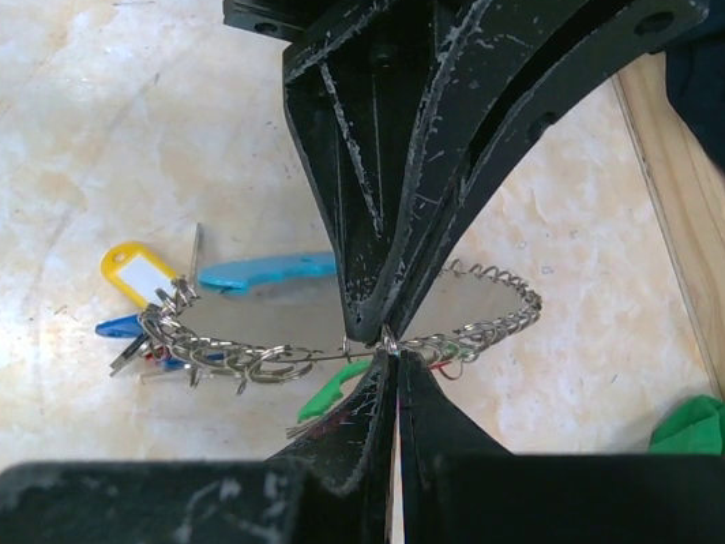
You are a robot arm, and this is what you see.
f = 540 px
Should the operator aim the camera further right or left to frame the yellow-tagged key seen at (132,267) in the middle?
left

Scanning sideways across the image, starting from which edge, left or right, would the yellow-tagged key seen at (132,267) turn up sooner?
left

